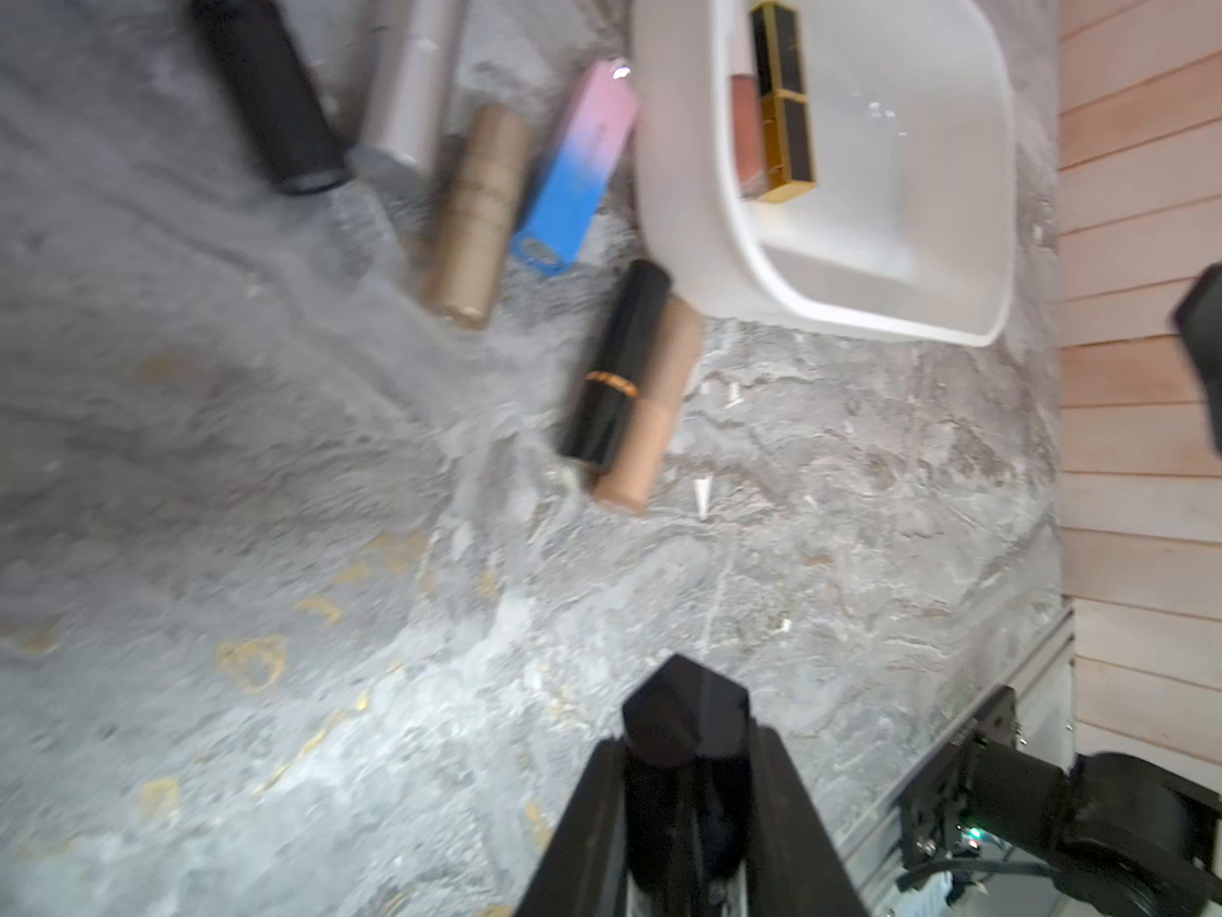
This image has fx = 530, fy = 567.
Query: how long is the gold tube at (x=479, y=213)
[centimeters] Format: JSON
Result: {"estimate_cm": 6.4}
Query: Compute the depth of the gold tube at (x=479, y=213) in camera coordinates. [centimeters] Format: JSON
Result: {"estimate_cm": 16.0}
